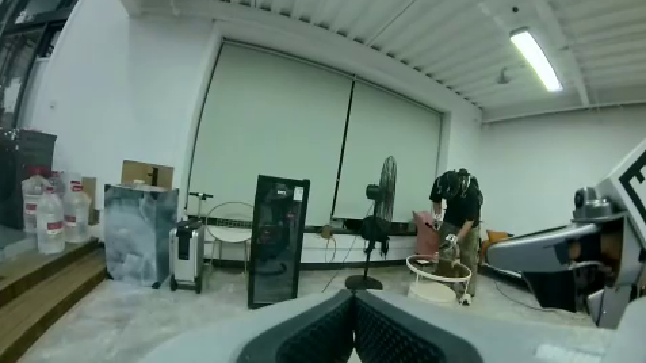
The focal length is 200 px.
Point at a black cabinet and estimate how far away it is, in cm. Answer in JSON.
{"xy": [278, 243], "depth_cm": 146.5}
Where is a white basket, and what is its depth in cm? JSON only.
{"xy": [440, 279], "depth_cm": 148.4}
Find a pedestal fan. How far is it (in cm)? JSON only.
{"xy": [385, 213], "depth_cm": 215.9}
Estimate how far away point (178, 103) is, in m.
1.663
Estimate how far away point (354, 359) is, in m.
1.068
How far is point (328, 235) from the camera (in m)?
2.540
